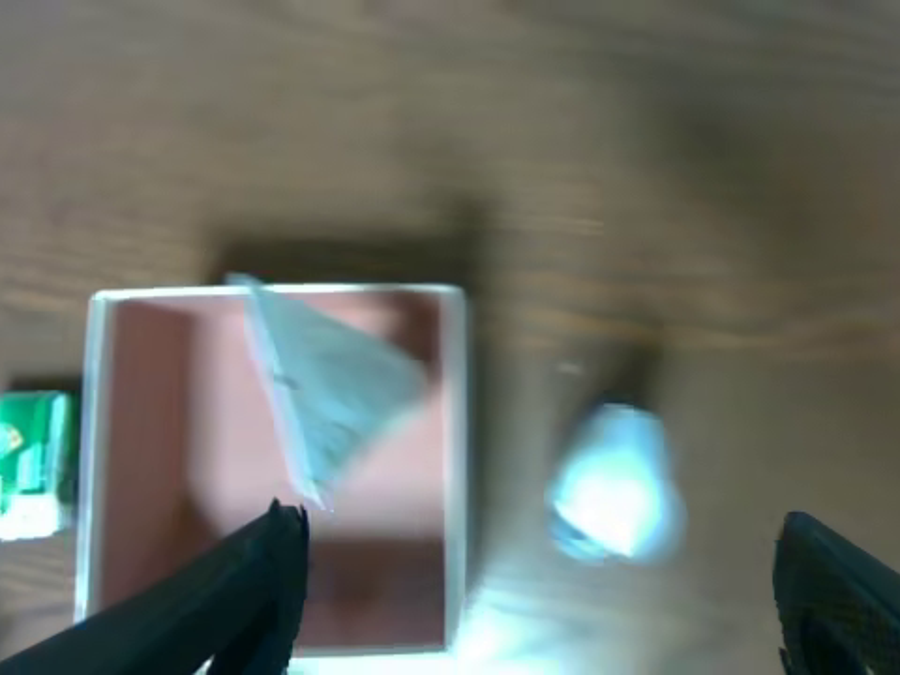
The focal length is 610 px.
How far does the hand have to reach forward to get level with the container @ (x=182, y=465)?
25.1 cm

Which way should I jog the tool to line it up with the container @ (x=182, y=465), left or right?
Left

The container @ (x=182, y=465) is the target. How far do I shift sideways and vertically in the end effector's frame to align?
23.5 cm to the left and 17.1 cm down

